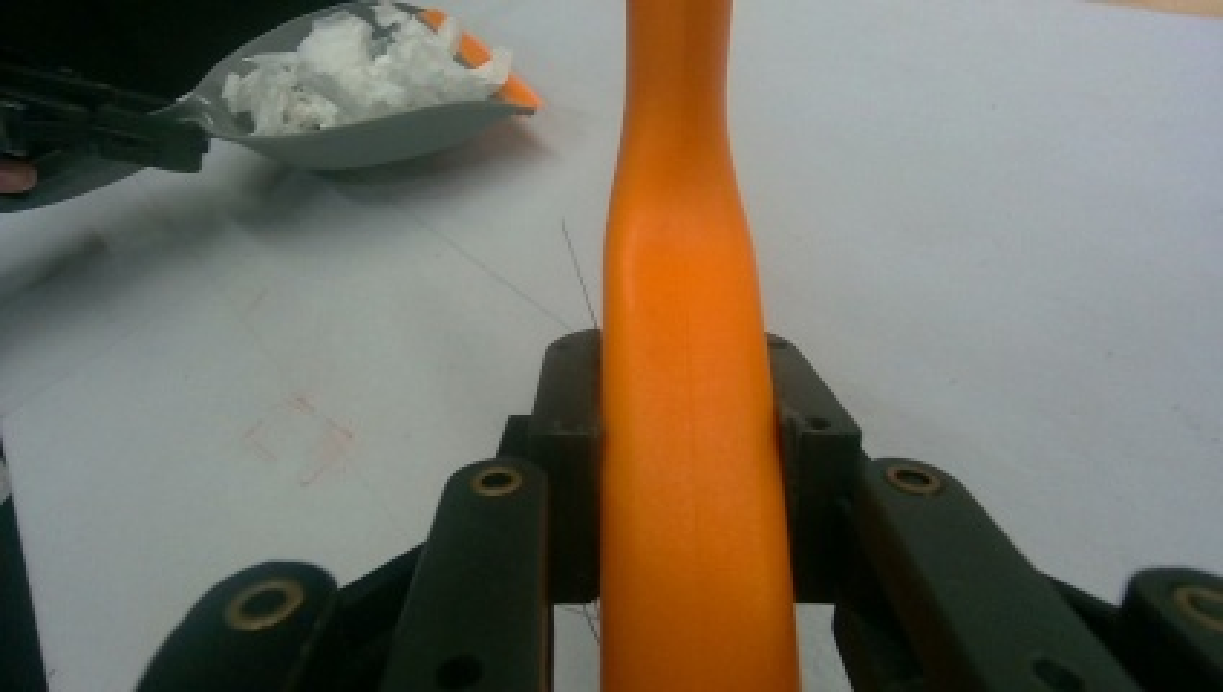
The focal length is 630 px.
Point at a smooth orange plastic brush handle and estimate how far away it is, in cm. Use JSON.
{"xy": [699, 592], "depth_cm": 7.2}
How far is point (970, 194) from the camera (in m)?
0.242
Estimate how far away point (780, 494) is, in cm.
7.9
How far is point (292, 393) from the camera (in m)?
0.250
